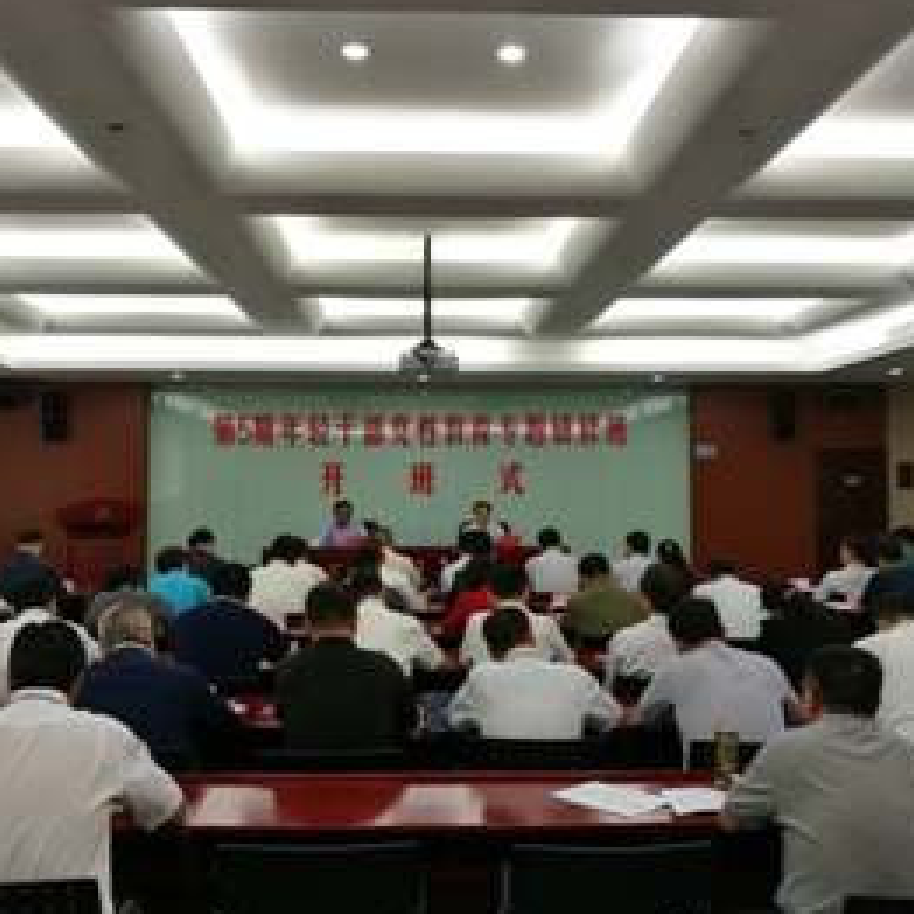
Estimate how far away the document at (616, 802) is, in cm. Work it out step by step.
Endpoints: (553, 795), (666, 805)
True size ≈ 31.5 cm
Size in pixels = √((666 − 553)² + (805 − 795)²) = 113 px
Focal length ≈ 1090 px
Depth = focal length × true size / size in pixels = 1090 × 31.5 / 113 = 303.8 cm
